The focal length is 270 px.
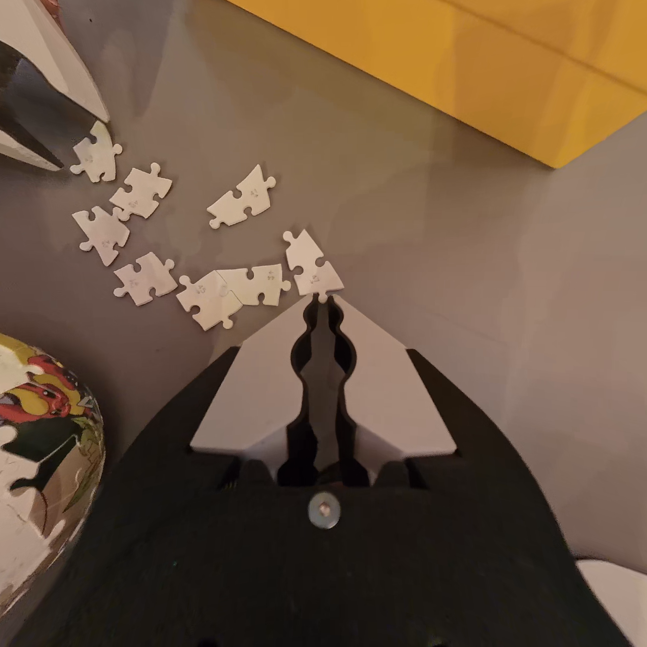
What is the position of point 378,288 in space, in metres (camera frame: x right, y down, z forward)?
(0.031, -0.020, 0.153)

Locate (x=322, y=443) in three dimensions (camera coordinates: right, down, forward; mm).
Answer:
(0, 67, 151)

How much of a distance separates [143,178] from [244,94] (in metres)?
0.081

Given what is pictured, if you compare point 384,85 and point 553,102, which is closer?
point 553,102

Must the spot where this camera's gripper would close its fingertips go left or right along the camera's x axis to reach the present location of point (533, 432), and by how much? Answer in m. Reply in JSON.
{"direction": "right", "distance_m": 0.108}

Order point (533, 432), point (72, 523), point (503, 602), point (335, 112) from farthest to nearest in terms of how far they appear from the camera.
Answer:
point (335, 112) → point (533, 432) → point (72, 523) → point (503, 602)

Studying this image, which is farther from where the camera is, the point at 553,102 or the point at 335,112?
the point at 335,112

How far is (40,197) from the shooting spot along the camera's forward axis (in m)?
0.175

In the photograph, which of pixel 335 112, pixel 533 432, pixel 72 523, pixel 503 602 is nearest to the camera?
pixel 503 602

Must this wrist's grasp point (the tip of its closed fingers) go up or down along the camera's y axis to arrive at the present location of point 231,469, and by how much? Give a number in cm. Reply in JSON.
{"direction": "down", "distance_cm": 4.7}

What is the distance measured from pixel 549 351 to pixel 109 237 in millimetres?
261

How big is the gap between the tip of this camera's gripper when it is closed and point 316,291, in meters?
0.006

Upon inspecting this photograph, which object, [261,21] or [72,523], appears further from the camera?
[261,21]

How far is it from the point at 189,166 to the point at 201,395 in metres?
0.156

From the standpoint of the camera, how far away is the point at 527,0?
0.094 metres

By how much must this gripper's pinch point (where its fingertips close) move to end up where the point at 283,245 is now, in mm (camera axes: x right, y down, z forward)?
(-24, -32, 7)

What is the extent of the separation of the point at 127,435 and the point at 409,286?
18.5cm

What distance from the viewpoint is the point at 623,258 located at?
141 millimetres

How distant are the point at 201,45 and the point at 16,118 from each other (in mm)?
134

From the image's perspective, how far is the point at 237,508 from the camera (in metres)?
0.050

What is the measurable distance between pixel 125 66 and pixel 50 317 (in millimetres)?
168

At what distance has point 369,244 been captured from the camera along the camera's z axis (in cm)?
15.5

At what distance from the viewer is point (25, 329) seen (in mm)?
170

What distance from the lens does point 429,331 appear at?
0.487ft

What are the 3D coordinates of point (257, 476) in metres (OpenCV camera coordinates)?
(-0.014, 0.033, 0.058)

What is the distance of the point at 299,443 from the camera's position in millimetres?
74

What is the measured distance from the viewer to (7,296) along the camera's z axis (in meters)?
0.172
